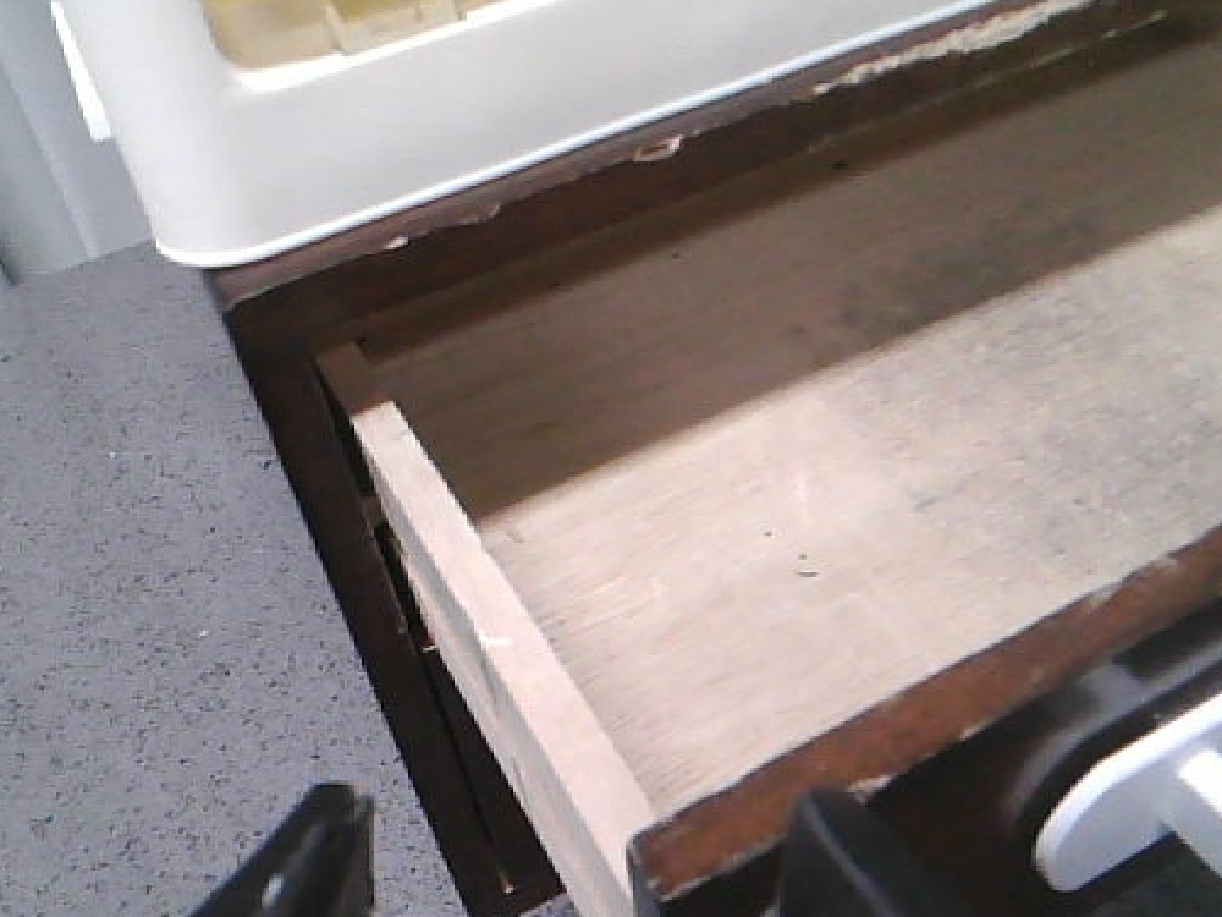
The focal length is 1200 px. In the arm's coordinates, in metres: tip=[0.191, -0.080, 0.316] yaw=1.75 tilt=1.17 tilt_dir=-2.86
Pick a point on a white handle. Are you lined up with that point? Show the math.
White handle: at (1211, 773)
Spot straight below the gripper: below the picture
Offset right in the picture ≈ 0.078 m
Offset up in the picture ≈ 0.034 m
Picture right, in the arm's axes = (cos(yaw), sin(yaw)) = (cos(1.75), sin(1.75)) = (-0.178, 0.984)
Picture up, in the arm's axes = (-sin(yaw), cos(yaw)) = (-0.984, -0.178)
Move = offset right · picture right + offset up · picture up = 0.078 · (-0.178, 0.984) + 0.034 · (-0.984, -0.178) = (-0.047, 0.071) m
Target = tip + move = (0.191, -0.080) + (-0.047, 0.071) = (0.144, -0.009) m
Length of the move = √((-0.047)² + 0.071²) = 0.085 m
Lined up (within 0.02 m)? 0.085 ≥ 0.02, so no
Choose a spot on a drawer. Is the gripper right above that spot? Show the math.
Drawer: at (893, 531)
Spot straight below the gripper: below the picture
Offset right in the picture ≈ 0.056 m
Offset up in the picture ≈ 0.134 m
Picture right, in the arm's axes = (cos(yaw), sin(yaw)) = (cos(1.75), sin(1.75)) = (-0.178, 0.984)
Picture up, in the arm's axes = (-sin(yaw), cos(yaw)) = (-0.984, -0.178)
Move = offset right · picture right + offset up · picture up = 0.056 · (-0.178, 0.984) + 0.134 · (-0.984, -0.178) = (-0.142, 0.031) m
Target = tip + move = (0.191, -0.080) + (-0.142, 0.031) = (0.049, -0.049) m
Length of the move = √((-0.142)² + 0.031²) = 0.145 m
Lined up (within 0.02 m)? 0.145 ≥ 0.02, so no
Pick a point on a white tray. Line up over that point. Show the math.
White tray: at (529, 101)
Spot straight below the gripper: below the picture
Offset right in the picture ≈ -0.008 m
Offset up in the picture ≈ 0.148 m
Picture right, in the arm's axes = (cos(yaw), sin(yaw)) = (cos(1.75), sin(1.75)) = (-0.178, 0.984)
Picture up, in the arm's axes = (-sin(yaw), cos(yaw)) = (-0.984, -0.178)
Move = offset right · picture right + offset up · picture up = -0.008 · (-0.178, 0.984) + 0.148 · (-0.984, -0.178) = (-0.144, -0.034) m
Target = tip + move = (0.191, -0.080) + (-0.144, -0.034) = (0.047, -0.114) m
Length of the move = √((-0.144)² + (-0.034)²) = 0.148 m
Lined up before the move (within 0.02 m)? 0.148 ≥ 0.02, so no
